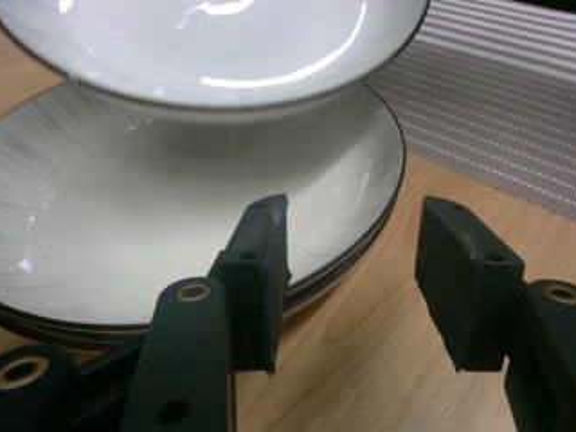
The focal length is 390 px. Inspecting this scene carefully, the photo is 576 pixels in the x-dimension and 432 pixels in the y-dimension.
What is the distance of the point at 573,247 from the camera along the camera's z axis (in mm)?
164

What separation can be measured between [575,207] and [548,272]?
0.05 m

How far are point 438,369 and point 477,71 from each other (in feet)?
0.78

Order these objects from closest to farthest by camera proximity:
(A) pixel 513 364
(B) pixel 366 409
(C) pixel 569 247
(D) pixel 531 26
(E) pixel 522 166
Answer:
1. (A) pixel 513 364
2. (B) pixel 366 409
3. (C) pixel 569 247
4. (E) pixel 522 166
5. (D) pixel 531 26

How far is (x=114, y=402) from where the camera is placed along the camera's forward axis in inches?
2.49

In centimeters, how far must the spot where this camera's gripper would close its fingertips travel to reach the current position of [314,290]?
2.6

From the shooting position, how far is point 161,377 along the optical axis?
0.05 m

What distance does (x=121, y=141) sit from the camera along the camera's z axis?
8.36 inches

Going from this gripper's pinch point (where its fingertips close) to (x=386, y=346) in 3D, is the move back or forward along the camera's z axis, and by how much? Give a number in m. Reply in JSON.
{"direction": "forward", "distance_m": 0.028}

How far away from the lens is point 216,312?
65 millimetres

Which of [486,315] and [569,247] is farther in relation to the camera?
[569,247]

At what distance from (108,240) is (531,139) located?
230 mm

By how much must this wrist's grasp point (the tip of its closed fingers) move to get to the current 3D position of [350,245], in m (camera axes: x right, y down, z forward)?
(0.001, 0.007, 0.012)

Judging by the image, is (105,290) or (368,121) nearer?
(105,290)

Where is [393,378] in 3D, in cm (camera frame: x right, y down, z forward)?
(3.6, 5.6, 13.0)

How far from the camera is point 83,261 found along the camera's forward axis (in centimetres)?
15.6

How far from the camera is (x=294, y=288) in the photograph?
11.3 centimetres

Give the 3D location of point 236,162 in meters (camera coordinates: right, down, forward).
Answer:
(-0.026, -0.027, 0.202)

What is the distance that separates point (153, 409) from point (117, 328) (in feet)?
0.21

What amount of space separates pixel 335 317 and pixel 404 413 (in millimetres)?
40

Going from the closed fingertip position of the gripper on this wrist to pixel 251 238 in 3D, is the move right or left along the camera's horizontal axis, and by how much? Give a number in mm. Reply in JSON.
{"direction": "left", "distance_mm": 26}

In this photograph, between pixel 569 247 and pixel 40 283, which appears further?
pixel 569 247

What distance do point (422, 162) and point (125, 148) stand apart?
6.22 inches

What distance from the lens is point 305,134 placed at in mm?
207

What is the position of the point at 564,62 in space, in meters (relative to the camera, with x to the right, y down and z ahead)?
(0.215, -0.120, 0.287)

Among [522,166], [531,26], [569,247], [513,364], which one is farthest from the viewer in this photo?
[531,26]

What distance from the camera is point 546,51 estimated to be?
300 millimetres
